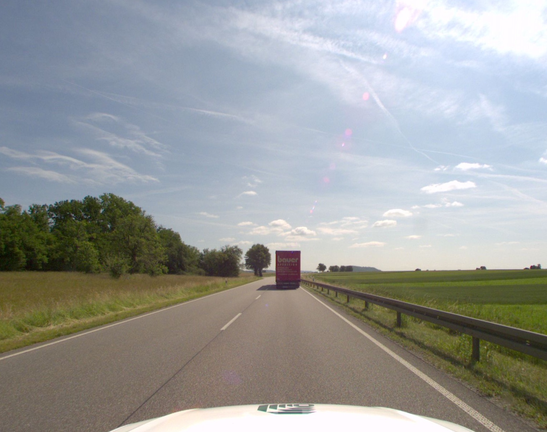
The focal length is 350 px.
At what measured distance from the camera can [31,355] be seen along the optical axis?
675cm

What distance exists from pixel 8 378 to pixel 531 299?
43.3 meters

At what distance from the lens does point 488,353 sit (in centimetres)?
614

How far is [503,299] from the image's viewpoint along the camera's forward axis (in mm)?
34347

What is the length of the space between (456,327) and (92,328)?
9.99m

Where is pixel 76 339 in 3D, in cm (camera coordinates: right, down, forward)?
(-484, 300, 828)

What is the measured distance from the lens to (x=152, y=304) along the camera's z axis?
18.4 m

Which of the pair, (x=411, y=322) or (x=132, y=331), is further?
(x=411, y=322)

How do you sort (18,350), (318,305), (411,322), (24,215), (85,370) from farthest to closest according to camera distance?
(24,215), (318,305), (411,322), (18,350), (85,370)

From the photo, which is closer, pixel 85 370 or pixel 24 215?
pixel 85 370

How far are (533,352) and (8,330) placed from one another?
1256 centimetres

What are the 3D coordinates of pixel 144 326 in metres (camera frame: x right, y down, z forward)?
(-3.96, 3.36, 10.33)

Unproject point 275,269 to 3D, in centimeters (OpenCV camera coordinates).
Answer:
(26, 525, 3386)

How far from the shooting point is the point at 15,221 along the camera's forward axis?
2796 inches

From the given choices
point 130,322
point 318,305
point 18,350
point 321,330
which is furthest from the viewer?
point 318,305

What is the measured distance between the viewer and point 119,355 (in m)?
6.50

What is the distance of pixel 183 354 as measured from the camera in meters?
6.36

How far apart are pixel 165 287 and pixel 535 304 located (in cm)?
3711

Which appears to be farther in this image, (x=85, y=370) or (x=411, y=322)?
(x=411, y=322)

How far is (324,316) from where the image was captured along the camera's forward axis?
1213 centimetres

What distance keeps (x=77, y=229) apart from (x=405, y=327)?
2980 inches

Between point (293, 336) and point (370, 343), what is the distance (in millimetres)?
1904

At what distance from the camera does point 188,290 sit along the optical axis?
28.1 metres
